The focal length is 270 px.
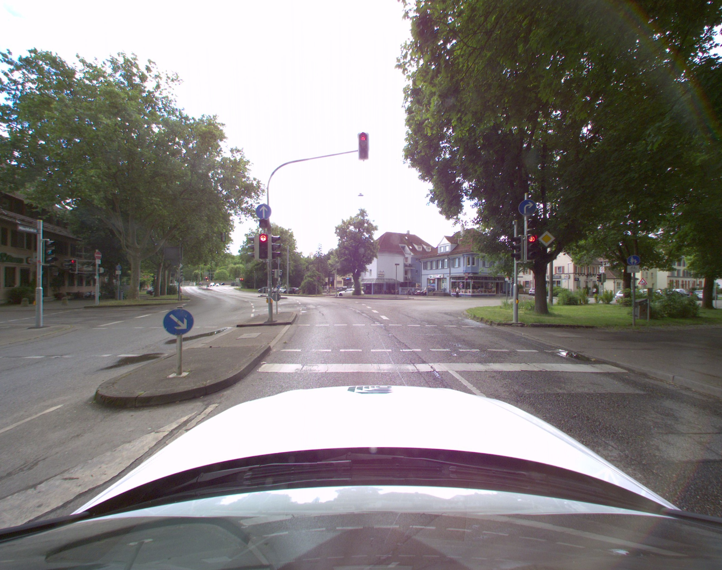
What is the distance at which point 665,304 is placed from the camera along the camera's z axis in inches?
552

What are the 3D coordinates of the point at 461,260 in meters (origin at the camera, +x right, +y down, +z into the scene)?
(15.92, -3.80, 44.99)

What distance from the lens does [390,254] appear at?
57.9 meters

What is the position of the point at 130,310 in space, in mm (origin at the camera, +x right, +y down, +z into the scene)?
(-16097, 1803, 18429)

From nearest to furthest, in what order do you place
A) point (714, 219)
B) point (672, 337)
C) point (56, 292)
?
point (672, 337), point (714, 219), point (56, 292)

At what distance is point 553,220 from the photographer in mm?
13257

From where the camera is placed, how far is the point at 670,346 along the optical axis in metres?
7.05

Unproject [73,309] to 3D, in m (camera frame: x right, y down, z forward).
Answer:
(-20.16, 1.77, 18.59)

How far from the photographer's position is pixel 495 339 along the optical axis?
306 inches

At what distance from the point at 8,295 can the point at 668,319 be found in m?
43.1

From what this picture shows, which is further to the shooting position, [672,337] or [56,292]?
[56,292]

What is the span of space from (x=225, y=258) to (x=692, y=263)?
60.3 m

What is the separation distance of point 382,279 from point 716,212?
46216mm

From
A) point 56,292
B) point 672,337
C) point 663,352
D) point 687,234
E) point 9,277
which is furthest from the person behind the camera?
point 56,292

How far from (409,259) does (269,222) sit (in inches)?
2035

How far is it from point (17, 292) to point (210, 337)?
1041 inches

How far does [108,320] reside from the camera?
13.0m

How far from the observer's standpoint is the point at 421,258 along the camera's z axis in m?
53.7

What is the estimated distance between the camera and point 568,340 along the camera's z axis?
7570 millimetres

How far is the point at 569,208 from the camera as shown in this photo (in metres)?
9.96

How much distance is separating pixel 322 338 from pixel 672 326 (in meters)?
14.3

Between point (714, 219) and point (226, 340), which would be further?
point (714, 219)
